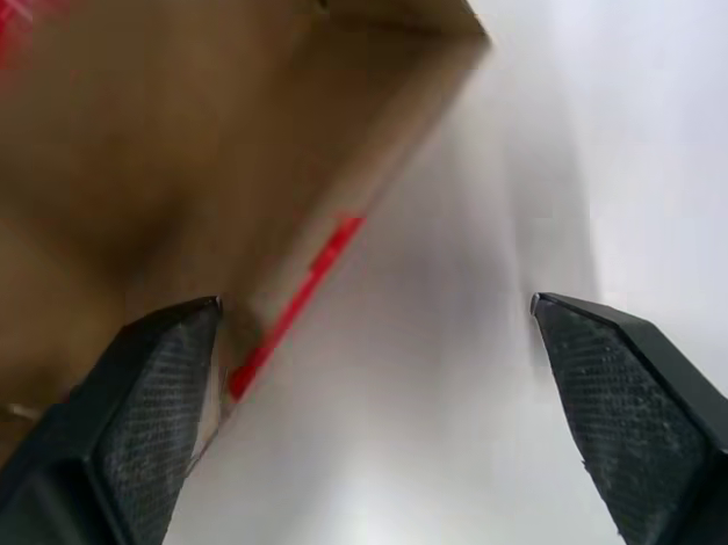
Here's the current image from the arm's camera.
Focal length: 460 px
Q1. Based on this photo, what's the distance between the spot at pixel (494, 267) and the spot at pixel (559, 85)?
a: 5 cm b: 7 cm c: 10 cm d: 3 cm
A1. a: 5 cm

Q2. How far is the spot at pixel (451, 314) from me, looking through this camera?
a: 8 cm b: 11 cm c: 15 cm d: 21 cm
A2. b: 11 cm

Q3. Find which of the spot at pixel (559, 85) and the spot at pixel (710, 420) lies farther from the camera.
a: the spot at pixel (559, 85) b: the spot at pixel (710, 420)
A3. a: the spot at pixel (559, 85)

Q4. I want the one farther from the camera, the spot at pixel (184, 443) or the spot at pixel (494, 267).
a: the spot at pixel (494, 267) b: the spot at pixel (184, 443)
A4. a: the spot at pixel (494, 267)

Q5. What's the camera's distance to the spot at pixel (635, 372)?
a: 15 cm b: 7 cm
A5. b: 7 cm

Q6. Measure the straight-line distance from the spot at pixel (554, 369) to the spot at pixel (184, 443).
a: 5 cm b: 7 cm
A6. b: 7 cm

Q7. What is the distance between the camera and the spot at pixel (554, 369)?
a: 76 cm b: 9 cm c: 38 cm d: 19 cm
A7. b: 9 cm

